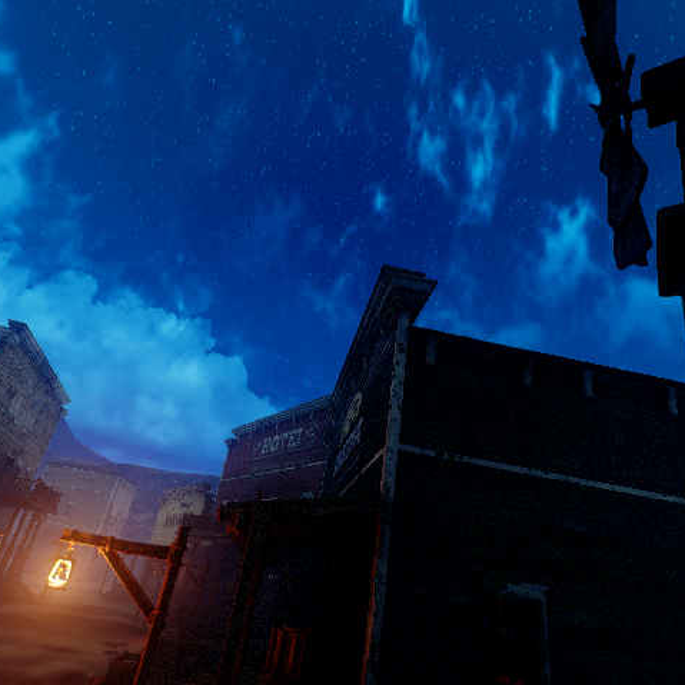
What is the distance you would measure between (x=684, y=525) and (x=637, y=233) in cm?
615

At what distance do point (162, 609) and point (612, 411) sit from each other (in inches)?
315

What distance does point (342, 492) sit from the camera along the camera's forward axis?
36.6ft

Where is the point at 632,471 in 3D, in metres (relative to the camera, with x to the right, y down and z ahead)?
(4.90, 2.20, 7.78)

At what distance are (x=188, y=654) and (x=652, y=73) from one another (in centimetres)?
1712

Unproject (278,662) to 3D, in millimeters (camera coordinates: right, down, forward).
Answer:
(-990, 4903, 6832)

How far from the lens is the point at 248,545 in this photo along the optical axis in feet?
20.1

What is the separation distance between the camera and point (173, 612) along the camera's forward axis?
24937 mm

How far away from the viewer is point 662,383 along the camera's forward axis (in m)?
8.44

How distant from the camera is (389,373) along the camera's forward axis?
8411 mm

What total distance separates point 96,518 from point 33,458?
2244 cm

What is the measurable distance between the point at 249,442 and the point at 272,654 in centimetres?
2652

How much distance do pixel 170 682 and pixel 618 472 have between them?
12.7 metres

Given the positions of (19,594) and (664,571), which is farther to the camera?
(19,594)

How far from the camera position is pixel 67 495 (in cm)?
5040

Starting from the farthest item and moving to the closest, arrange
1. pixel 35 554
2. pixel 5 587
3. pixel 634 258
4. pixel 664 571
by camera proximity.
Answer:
pixel 35 554 → pixel 5 587 → pixel 664 571 → pixel 634 258

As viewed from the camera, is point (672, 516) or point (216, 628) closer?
point (672, 516)

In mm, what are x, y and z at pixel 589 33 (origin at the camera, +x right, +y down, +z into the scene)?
(1638, -2041, 3125)

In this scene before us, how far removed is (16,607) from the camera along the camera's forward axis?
71.1 feet

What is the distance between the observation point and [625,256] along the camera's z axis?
161 inches

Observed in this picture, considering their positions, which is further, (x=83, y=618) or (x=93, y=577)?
(x=93, y=577)

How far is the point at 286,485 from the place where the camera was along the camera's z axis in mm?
26619

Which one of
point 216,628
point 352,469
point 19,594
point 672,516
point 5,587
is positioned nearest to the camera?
point 672,516
